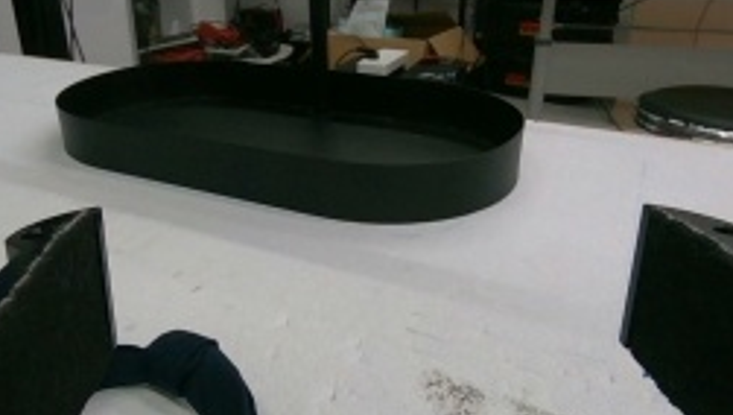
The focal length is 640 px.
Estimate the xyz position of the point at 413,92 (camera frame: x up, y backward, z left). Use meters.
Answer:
(0.079, -0.443, -0.031)

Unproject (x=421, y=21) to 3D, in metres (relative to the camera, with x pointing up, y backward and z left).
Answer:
(0.832, -2.901, -0.241)

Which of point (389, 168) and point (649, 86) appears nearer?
point (389, 168)

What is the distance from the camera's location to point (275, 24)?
3222 millimetres

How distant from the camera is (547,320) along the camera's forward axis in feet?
0.772

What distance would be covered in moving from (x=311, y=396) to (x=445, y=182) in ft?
0.452

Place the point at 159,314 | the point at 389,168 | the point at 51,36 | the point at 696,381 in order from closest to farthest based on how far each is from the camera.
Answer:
the point at 696,381, the point at 159,314, the point at 389,168, the point at 51,36

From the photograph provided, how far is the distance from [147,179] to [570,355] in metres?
0.238

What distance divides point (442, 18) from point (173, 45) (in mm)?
1200

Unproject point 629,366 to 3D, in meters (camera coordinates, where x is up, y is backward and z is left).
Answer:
(-0.051, -0.213, -0.084)

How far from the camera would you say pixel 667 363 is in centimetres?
9.6

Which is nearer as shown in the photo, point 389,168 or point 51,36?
point 389,168

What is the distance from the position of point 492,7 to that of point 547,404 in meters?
2.724

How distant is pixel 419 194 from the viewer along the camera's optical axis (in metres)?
0.299

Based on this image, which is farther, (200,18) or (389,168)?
(200,18)

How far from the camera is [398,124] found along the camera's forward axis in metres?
0.439

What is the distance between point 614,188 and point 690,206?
36 mm

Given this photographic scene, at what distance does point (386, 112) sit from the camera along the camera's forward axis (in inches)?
17.65

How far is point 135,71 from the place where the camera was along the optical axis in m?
0.456

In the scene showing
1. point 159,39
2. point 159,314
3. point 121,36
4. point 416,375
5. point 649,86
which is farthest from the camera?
point 159,39

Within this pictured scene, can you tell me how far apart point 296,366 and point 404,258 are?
3.28 inches

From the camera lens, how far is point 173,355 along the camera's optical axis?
0.614 ft

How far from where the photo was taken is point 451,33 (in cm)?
271.6
